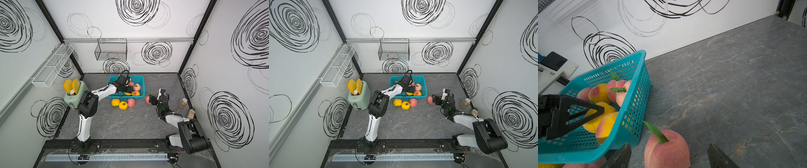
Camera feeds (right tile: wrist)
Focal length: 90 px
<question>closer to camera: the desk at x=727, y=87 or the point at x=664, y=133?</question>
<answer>point at x=664, y=133</answer>
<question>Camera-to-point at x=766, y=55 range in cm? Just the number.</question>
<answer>24.2</answer>
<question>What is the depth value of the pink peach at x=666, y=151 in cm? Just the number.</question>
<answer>13.0</answer>
